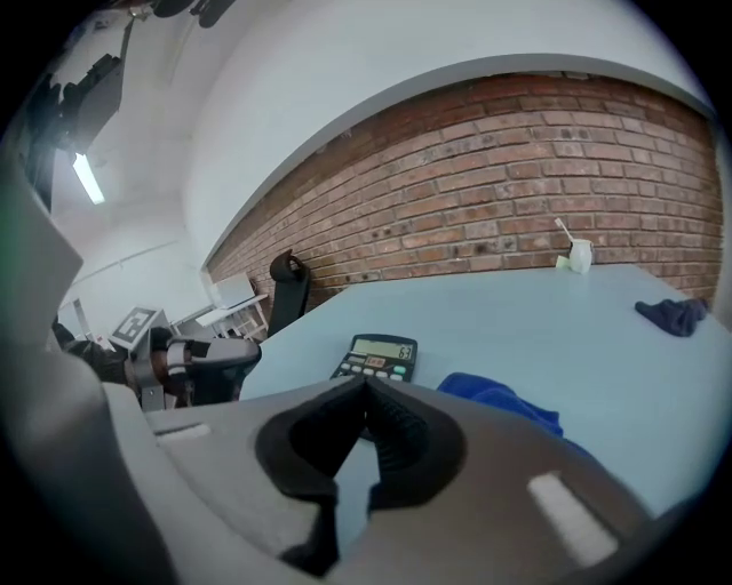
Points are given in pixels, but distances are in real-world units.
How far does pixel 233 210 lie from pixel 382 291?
50.66 inches

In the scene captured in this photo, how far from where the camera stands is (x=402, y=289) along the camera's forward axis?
2.025 ft

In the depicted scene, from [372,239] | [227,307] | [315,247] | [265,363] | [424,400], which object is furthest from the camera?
[227,307]

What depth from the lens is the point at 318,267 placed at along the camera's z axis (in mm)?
973

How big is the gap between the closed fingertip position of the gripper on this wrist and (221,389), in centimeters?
16.5

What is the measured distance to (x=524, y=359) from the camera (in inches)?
7.85

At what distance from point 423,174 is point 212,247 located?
2.313 m

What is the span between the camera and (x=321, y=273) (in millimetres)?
978

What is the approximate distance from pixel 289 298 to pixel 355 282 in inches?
14.38

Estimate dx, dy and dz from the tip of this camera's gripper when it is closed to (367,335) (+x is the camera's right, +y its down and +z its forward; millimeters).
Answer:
(7, 21, 184)

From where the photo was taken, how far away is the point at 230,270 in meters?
1.816

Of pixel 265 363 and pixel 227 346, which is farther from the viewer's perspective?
pixel 265 363

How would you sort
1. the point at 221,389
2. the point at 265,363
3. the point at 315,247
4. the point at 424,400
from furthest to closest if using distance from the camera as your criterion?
the point at 315,247, the point at 265,363, the point at 221,389, the point at 424,400

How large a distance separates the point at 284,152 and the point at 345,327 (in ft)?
2.711

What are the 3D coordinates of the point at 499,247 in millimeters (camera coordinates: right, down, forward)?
(450, -154, 500)

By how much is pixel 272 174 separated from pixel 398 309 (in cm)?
90.7

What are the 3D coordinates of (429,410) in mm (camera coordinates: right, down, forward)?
(27, 51, 64)

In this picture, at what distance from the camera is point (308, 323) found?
0.540m

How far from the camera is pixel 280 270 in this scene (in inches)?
35.01

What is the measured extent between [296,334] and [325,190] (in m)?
0.679

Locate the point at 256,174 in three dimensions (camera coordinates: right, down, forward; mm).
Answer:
(-626, -670, 770)

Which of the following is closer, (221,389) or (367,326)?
(221,389)

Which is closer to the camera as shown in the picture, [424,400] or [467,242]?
[424,400]

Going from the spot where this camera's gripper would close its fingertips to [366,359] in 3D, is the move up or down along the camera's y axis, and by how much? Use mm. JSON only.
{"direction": "down", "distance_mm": 50}

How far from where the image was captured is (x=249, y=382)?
0.314m

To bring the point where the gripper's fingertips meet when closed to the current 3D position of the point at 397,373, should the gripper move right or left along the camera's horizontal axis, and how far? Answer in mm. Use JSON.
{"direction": "right", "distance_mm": 47}

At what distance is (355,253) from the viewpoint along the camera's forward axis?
2.654 ft
